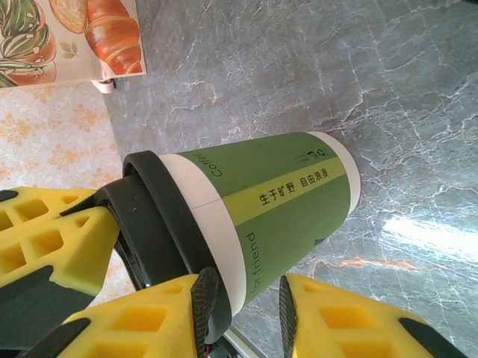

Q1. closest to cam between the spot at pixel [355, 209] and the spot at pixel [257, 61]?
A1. spot at pixel [355, 209]

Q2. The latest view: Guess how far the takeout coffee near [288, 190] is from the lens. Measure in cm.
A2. 12.7

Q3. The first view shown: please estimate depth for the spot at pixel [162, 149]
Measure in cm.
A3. 39.8

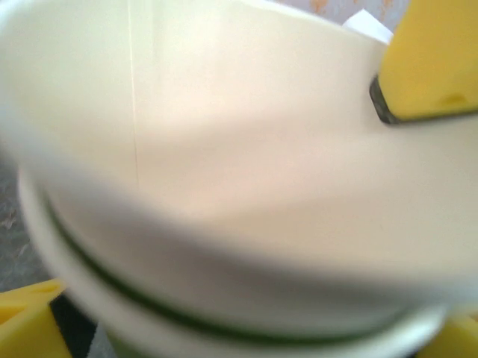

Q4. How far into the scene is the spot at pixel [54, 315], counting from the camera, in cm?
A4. 7.1

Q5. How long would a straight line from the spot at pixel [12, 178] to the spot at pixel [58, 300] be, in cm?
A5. 26.0

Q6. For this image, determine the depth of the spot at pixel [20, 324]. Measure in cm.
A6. 6.3

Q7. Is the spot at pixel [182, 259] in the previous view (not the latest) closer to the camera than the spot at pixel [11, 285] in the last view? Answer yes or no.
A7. yes

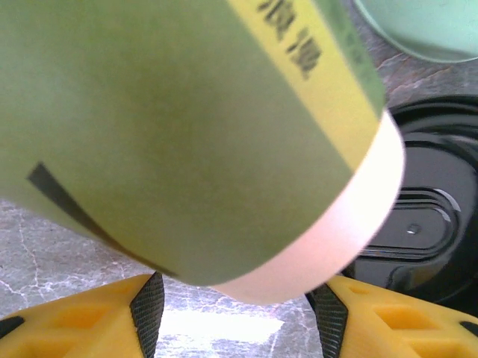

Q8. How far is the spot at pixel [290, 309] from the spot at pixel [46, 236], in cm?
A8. 9.7

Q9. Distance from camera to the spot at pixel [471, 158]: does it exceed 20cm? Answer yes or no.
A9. no

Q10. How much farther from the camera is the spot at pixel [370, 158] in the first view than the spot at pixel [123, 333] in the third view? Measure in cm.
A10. 9.3

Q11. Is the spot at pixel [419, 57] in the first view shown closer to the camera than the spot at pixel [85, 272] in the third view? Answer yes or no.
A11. no

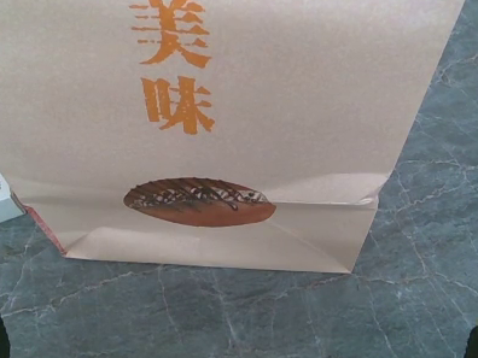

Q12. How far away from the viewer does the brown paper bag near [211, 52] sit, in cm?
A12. 9.1

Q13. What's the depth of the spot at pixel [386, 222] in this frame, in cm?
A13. 18.7

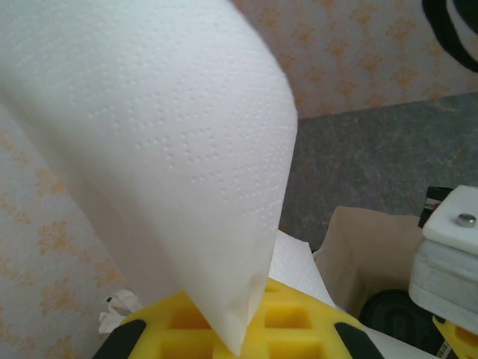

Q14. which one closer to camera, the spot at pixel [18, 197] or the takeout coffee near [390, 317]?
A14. takeout coffee near [390, 317]

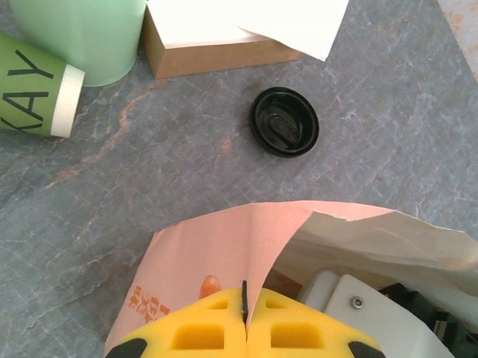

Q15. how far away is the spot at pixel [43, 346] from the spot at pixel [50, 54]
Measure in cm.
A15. 24.2

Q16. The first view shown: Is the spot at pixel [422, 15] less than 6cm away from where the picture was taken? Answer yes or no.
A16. no

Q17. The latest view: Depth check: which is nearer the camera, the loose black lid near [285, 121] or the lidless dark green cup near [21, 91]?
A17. lidless dark green cup

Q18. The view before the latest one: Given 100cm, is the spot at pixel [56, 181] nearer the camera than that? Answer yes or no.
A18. yes

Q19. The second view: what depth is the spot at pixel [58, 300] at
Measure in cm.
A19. 7.4

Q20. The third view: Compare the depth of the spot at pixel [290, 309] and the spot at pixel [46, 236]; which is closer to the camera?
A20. spot at pixel [46, 236]

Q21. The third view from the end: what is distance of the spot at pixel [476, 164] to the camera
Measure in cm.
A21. 20.1

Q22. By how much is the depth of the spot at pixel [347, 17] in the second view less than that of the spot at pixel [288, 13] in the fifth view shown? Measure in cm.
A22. 22.7

